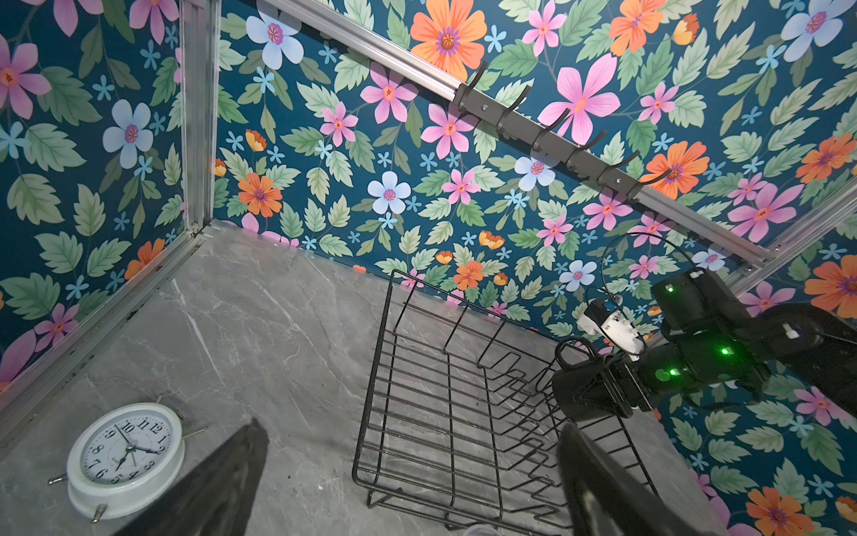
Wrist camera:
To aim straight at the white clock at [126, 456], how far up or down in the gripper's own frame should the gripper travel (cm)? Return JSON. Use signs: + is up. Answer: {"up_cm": -19}
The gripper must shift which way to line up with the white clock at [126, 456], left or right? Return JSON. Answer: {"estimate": "left"}
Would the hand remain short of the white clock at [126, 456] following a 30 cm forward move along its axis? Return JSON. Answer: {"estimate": false}
